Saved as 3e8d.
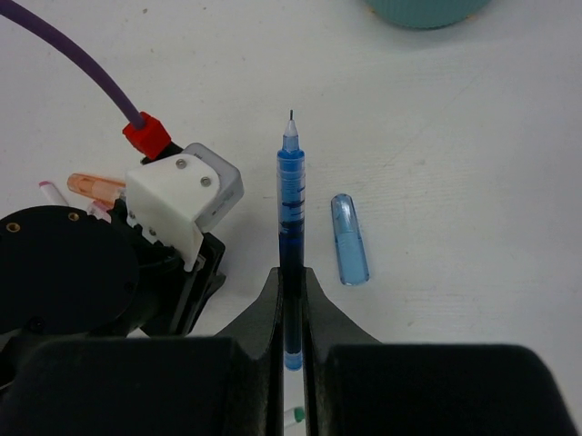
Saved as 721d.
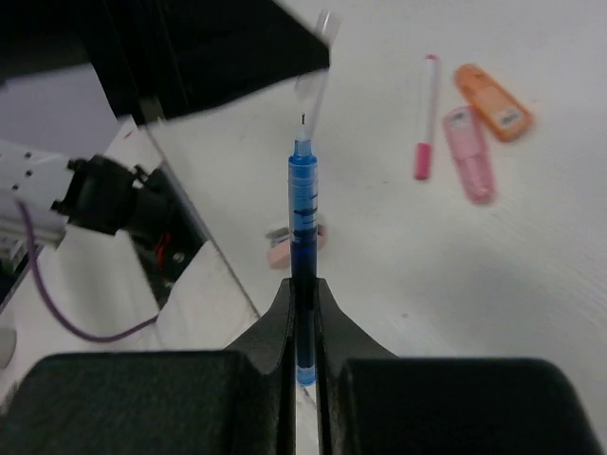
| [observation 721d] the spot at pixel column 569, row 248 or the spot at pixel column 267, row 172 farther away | spot at pixel column 267, row 172 |
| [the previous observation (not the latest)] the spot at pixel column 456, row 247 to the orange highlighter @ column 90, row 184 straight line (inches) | 15.0 |
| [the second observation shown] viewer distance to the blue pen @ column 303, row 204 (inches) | 4.7 |
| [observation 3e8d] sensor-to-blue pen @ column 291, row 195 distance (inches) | 4.7 |
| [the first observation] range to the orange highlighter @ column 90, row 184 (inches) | 15.1 |
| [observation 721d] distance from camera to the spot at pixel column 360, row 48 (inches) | 16.2 |
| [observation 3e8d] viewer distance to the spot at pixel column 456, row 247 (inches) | 12.9 |
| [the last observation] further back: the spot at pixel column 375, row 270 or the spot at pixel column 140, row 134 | spot at pixel column 140, row 134 |
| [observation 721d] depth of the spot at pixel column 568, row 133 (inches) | 10.6 |
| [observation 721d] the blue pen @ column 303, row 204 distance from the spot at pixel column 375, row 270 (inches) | 8.7 |
